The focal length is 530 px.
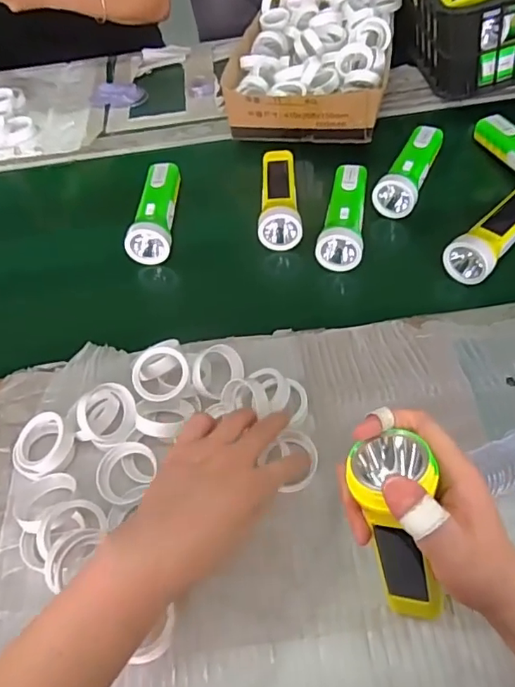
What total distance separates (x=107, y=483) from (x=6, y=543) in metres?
0.096

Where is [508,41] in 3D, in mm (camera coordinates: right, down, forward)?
(322, -387, 662)

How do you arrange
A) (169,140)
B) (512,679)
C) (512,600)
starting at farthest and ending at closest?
(169,140) > (512,679) > (512,600)

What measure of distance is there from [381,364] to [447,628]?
0.764 ft

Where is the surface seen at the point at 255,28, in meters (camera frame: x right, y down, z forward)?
(-0.003, -0.478, 0.796)

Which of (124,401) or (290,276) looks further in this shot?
(290,276)

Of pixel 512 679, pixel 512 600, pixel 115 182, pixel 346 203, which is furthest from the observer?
pixel 115 182

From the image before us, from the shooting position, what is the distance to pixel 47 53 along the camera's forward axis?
0.952 meters

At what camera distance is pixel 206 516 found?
35.7 cm

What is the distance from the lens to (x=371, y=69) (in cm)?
67.8

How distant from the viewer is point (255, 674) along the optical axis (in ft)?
1.223

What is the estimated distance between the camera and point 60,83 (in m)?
0.855

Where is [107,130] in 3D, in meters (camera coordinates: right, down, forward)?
(-0.218, -0.311, 0.774)

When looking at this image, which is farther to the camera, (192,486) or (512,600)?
(192,486)

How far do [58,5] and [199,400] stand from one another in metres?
0.634

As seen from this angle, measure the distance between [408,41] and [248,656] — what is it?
82.1 cm

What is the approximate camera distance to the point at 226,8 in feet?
2.998

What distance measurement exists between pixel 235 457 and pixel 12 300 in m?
0.632

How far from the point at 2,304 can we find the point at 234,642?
0.661m

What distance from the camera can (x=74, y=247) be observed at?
0.976 metres

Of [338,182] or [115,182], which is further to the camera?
[115,182]

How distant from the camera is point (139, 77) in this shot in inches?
32.95

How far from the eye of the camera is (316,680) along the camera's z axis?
368mm
